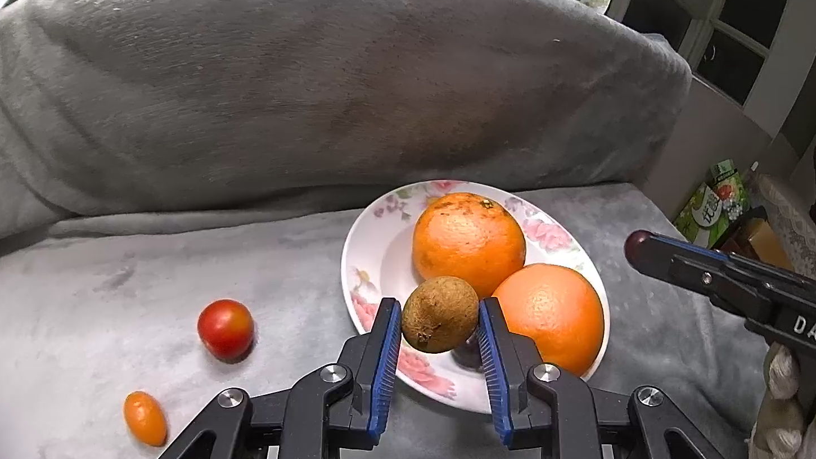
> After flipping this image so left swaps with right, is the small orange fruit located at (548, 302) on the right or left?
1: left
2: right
1
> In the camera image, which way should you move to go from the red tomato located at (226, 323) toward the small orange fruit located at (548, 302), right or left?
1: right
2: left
1
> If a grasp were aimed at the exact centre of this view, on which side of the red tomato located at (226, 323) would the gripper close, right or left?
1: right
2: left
1
